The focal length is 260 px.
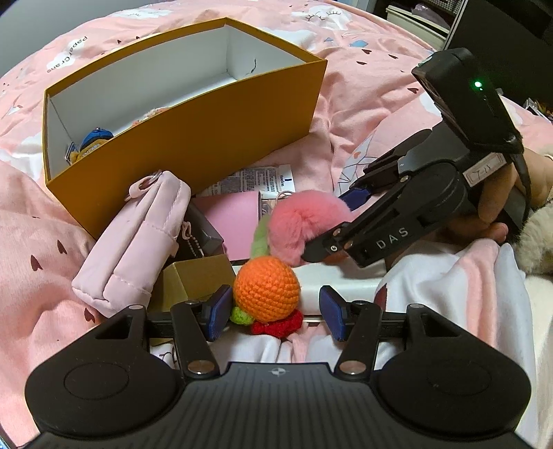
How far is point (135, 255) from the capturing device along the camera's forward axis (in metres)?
0.134

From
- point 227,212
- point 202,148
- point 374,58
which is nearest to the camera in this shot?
point 202,148

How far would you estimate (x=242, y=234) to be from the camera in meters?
0.245

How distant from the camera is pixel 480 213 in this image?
0.434ft

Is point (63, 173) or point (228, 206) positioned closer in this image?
point (63, 173)

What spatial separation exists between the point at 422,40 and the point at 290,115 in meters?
0.810

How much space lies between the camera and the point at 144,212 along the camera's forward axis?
5.90 inches

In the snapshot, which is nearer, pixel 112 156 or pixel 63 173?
pixel 63 173

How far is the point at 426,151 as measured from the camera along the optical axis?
0.153 metres

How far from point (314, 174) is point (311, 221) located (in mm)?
132

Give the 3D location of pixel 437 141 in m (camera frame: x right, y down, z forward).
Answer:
(0.113, -0.064, 0.149)

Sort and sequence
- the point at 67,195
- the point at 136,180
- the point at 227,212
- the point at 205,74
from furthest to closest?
1. the point at 205,74
2. the point at 227,212
3. the point at 136,180
4. the point at 67,195

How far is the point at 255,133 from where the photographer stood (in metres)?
0.262

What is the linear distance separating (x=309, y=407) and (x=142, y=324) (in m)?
0.062

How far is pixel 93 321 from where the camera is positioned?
151 millimetres

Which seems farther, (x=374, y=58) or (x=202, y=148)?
(x=374, y=58)

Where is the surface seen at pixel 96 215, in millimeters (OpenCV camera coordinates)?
(-160, -14, 187)

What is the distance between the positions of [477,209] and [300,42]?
40.4cm

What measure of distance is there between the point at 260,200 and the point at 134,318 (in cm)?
19.7

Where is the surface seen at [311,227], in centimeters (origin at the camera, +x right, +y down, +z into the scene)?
(2.5, -0.3, 19.5)

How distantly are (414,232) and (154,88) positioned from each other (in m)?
0.401

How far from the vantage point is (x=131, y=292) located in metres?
0.125

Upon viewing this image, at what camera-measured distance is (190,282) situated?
0.152 metres
